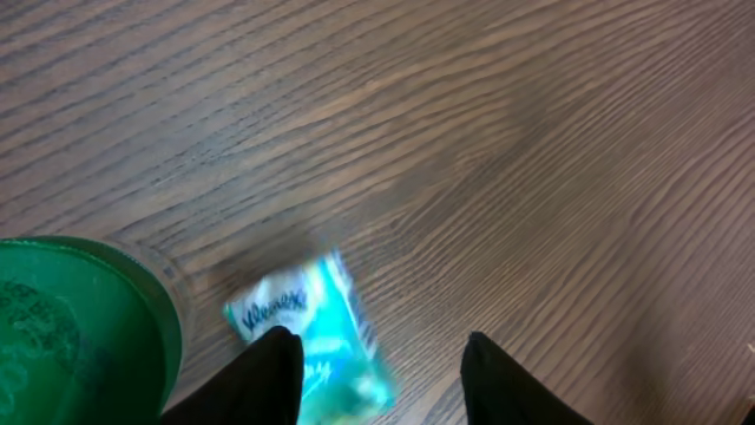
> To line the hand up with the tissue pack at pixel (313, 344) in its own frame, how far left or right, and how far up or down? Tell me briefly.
It's 3.0 cm left and 6.1 cm down.
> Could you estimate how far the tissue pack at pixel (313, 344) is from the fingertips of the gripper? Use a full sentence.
From the end effector fingertips to the tissue pack at pixel (313, 344) it is 9.2 cm.
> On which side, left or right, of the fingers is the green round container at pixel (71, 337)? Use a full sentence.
With the gripper as reference, the green round container at pixel (71, 337) sits to the left.
